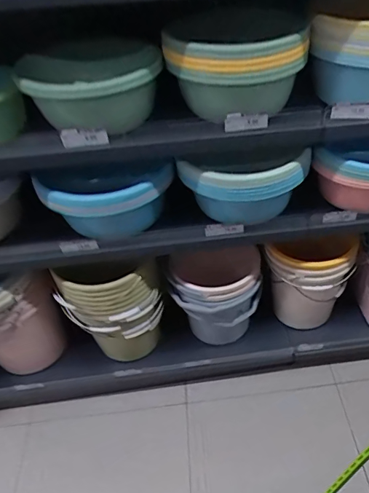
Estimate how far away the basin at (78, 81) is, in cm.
100.0
